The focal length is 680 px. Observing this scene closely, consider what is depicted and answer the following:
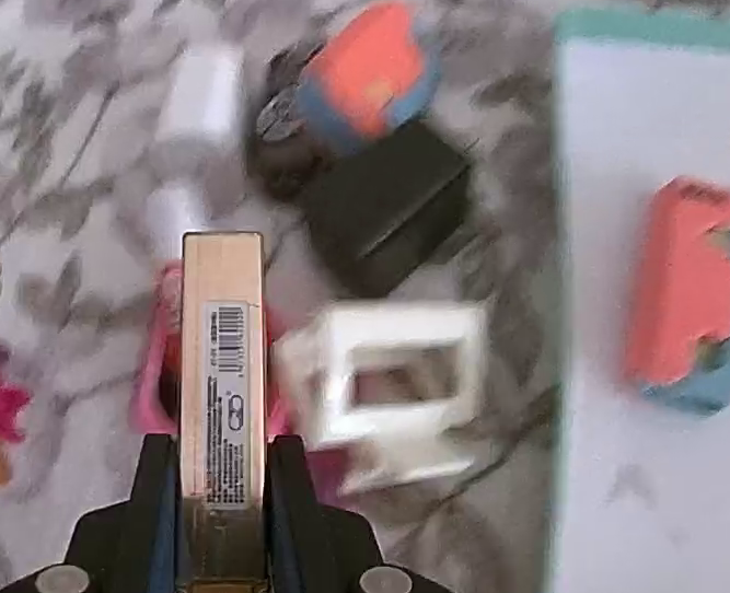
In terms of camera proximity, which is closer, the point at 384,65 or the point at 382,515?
the point at 382,515

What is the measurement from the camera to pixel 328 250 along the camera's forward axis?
204 mm

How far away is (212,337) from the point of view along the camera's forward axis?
0.115 meters

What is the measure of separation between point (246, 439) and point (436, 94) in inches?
7.23

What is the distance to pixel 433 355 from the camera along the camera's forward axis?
0.691 feet

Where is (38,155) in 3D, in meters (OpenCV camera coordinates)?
(-0.144, -0.063, 0.270)

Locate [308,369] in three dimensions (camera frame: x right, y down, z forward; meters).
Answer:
(-0.015, 0.020, 0.181)

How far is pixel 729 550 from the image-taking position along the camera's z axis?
169mm

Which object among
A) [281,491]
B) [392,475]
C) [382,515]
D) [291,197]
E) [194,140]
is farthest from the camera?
[291,197]

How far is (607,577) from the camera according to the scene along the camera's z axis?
0.172 m

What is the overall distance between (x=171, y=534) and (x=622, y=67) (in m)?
0.232

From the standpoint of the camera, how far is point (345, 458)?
0.616ft

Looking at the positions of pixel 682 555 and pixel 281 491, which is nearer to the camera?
pixel 281 491

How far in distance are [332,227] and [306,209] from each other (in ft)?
0.035

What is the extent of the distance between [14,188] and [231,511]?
222mm

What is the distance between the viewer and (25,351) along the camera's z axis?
0.227m

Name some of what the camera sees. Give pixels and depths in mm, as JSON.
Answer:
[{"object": "stiff gold case", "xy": [221, 383], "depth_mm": 113}]

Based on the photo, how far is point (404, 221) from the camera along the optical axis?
0.623 feet
